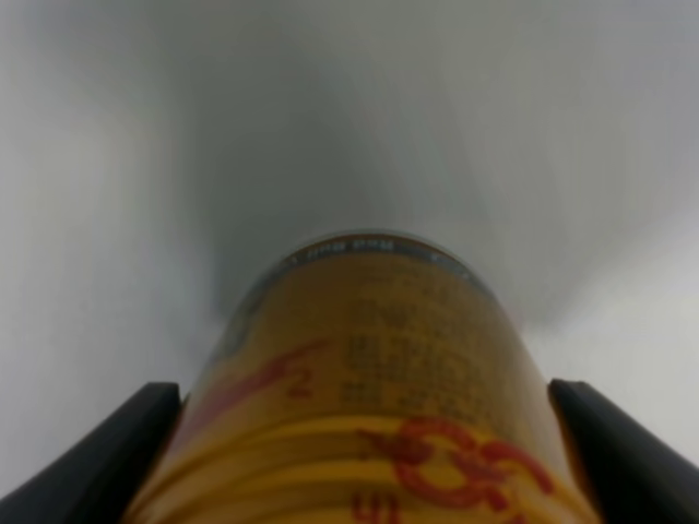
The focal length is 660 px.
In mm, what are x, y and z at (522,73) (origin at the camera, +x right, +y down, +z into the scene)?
(32, -36, 122)

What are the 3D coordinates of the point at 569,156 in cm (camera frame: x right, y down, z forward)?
(4.3, -2.1, 12.7)

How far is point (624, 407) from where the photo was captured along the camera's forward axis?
4.30 inches

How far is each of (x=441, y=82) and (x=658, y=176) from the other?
4.5cm

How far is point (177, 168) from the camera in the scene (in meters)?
0.132

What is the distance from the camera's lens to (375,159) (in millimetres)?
129

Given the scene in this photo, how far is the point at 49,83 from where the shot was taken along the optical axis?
0.128m

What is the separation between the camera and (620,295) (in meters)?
0.136

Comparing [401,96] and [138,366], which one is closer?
[401,96]

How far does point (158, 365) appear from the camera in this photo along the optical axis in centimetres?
14.6

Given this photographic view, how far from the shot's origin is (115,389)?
14.9cm

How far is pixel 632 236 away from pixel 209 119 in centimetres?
8.7

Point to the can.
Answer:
(371,361)

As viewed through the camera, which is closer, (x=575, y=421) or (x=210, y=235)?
(x=575, y=421)

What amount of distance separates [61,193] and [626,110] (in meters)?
0.112

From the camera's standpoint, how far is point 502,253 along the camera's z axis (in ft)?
0.439
